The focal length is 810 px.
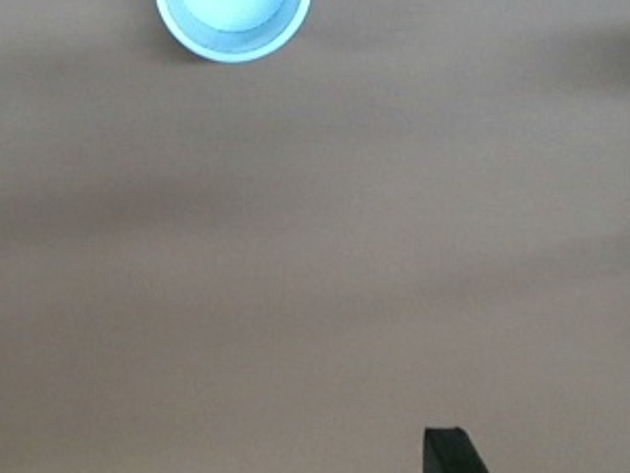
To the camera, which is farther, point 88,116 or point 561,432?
point 561,432

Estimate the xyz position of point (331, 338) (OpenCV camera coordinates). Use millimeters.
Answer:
(11, 76, 636)

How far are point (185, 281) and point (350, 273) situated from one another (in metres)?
0.12

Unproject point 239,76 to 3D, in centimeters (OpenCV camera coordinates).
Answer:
(-5.3, -11.2, 55.7)

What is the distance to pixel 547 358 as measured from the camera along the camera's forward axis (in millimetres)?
654

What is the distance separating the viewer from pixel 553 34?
560 mm

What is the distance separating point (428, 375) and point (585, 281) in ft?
0.45

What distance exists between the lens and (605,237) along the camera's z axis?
619 mm

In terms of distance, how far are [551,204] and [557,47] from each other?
0.12 meters

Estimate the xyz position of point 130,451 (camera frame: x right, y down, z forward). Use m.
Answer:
(-0.150, 0.172, 0.664)

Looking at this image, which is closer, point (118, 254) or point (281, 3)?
point (281, 3)

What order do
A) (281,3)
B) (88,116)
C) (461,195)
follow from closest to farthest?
(281,3) < (88,116) < (461,195)

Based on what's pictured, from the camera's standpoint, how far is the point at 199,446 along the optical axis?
666mm

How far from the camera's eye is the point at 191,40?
0.46 meters

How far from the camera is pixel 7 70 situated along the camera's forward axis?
21.40 inches

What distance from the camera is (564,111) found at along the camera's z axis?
581 mm

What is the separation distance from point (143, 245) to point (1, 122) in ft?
0.45

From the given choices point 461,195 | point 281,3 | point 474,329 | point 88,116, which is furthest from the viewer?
point 474,329

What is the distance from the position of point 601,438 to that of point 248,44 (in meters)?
0.43

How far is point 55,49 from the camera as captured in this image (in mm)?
541

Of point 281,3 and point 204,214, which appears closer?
point 281,3

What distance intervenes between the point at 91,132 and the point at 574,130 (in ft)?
1.13

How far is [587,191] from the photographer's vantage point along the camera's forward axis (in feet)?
1.98
